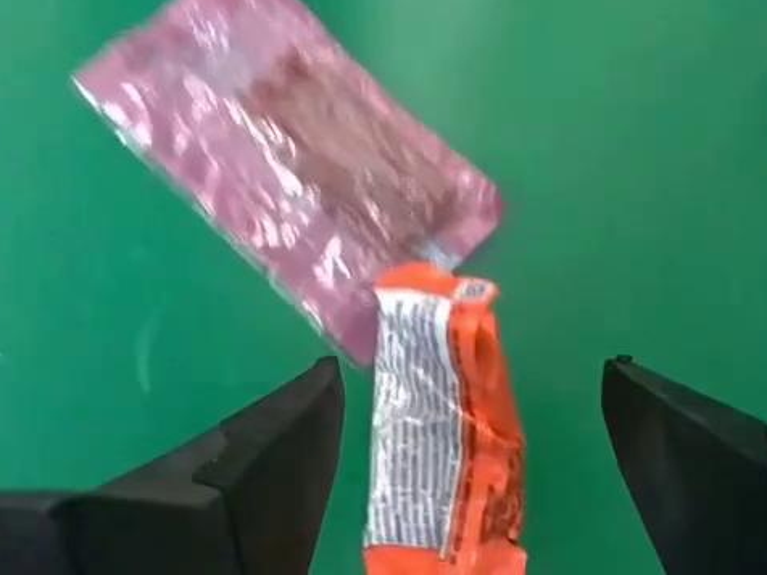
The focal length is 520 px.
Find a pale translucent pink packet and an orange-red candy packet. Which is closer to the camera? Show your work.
Pale translucent pink packet: at (287, 173), depth ≈ 14.5 cm
Orange-red candy packet: at (440, 438), depth ≈ 12.2 cm
Comparison: 12.2 < 14.5
Answer: orange-red candy packet
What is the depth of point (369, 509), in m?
0.126
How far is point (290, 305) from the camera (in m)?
0.140
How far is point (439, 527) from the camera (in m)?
0.123
